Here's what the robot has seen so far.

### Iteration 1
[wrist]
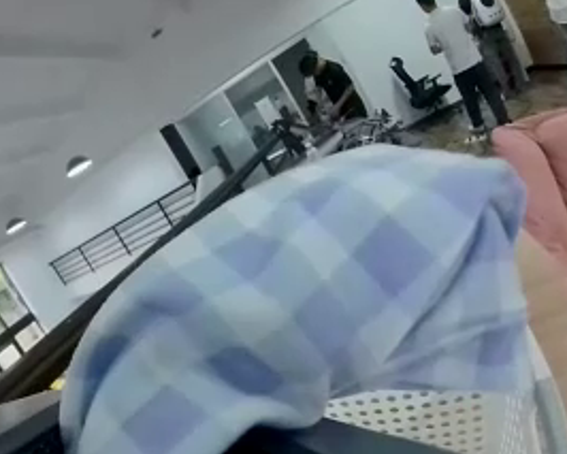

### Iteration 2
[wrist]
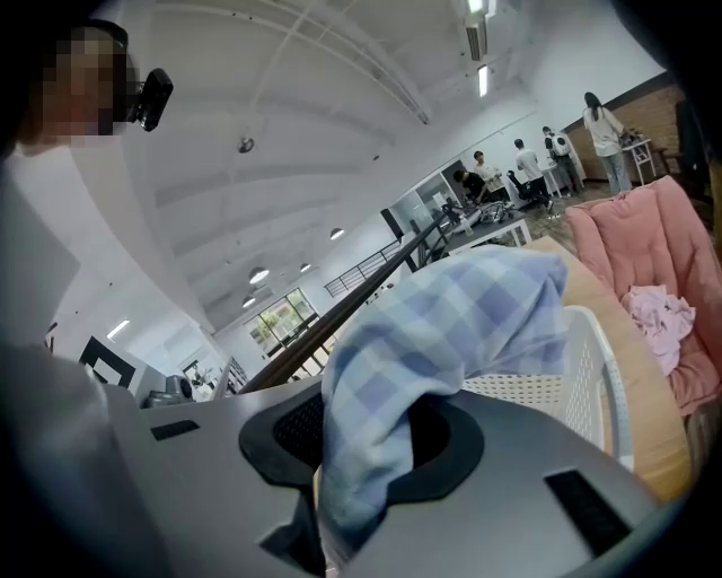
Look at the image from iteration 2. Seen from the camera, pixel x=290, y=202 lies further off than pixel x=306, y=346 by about 10.7 feet.
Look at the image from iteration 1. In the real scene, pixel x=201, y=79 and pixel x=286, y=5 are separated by 6.1 feet, point to point.
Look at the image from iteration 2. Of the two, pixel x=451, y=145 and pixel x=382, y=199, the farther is pixel x=382, y=199.
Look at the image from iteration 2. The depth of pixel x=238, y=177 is 7.3 feet.
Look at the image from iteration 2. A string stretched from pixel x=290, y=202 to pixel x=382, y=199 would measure 10.2 feet.
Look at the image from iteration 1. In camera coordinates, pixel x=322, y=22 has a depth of 16.2 feet.
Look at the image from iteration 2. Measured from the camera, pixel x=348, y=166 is 13.4 feet away.
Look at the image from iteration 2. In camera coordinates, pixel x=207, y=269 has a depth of 10.8 feet.
